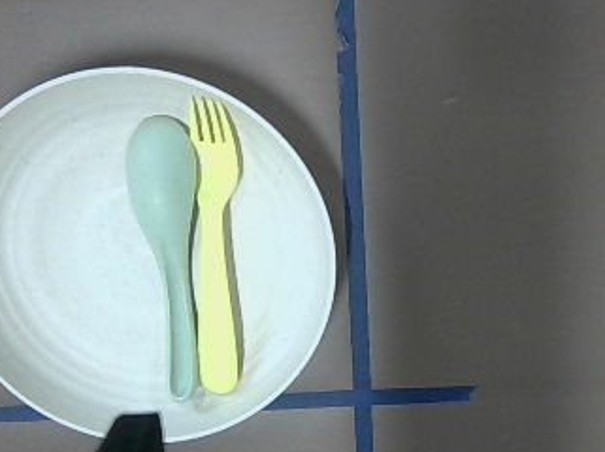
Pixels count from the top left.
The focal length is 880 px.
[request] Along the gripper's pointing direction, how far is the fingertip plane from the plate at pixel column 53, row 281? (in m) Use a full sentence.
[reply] Moving straight along its axis, the tool tip reaches the level of the plate at pixel column 53, row 281 after 0.307 meters.
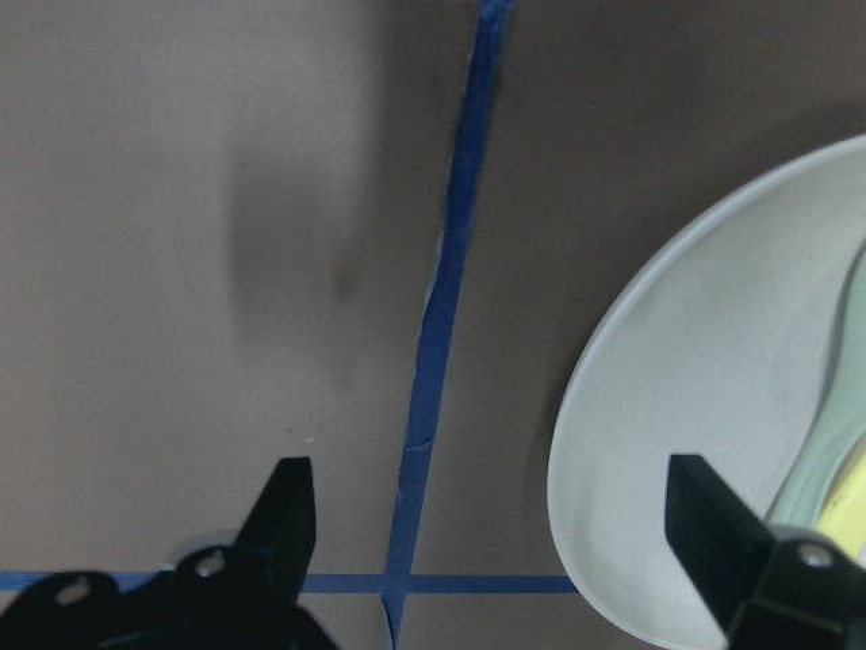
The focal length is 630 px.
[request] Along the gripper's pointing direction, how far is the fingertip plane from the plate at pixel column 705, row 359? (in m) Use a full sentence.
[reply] Moving straight along its axis, the tool tip reaches the level of the plate at pixel column 705, row 359 after 0.064 meters.
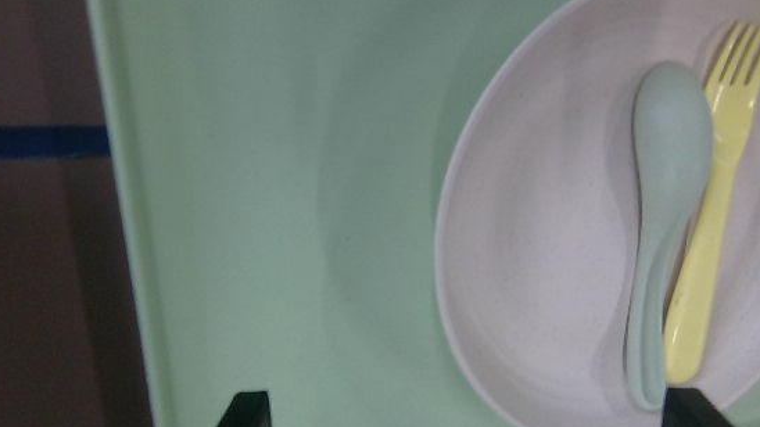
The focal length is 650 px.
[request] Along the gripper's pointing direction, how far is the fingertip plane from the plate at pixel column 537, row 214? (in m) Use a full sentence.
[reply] Moving straight along its axis, the tool tip reaches the level of the plate at pixel column 537, row 214 after 0.123 meters.
